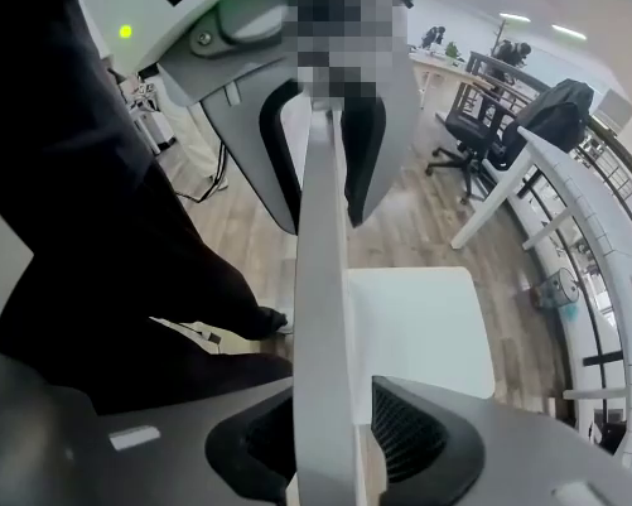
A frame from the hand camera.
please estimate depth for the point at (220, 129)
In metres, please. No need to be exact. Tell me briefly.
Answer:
The depth is 0.08 metres.
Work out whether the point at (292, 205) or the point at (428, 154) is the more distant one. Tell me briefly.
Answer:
The farther one is the point at (428, 154).
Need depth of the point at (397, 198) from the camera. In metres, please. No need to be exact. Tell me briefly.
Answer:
That's 1.18 metres.
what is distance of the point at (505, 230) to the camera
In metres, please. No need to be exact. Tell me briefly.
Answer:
Around 1.01 metres.
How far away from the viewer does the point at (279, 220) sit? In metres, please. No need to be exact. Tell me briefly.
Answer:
0.12 metres, roughly.
